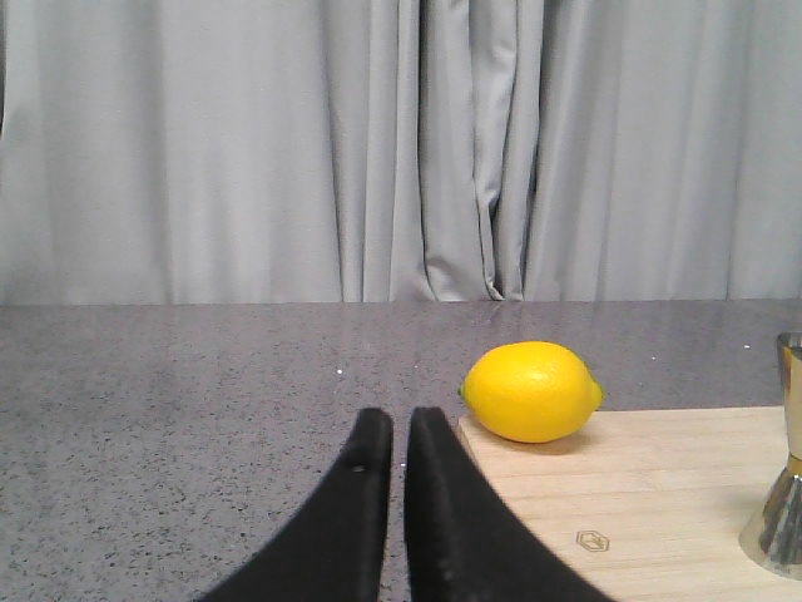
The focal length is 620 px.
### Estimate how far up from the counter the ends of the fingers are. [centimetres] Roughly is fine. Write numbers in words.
Seventeen centimetres

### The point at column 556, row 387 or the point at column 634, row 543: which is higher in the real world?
The point at column 556, row 387

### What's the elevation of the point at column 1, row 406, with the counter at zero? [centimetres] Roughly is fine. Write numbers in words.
Zero centimetres

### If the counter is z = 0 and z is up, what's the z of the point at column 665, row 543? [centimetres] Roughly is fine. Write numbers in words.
Two centimetres

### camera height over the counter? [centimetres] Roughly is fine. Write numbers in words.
Twenty-four centimetres

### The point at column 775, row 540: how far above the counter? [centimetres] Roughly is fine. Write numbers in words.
Three centimetres

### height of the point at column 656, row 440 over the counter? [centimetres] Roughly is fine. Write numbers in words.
Two centimetres

